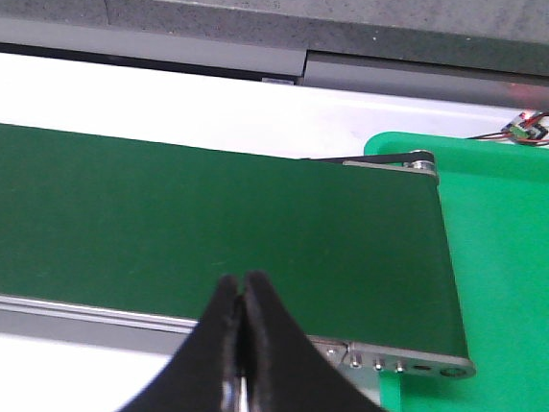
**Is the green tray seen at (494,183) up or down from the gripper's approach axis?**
down

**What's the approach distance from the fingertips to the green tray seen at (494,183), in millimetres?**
about 353 mm

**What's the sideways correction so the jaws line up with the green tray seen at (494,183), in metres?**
right 0.252 m

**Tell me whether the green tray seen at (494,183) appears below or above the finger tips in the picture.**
above

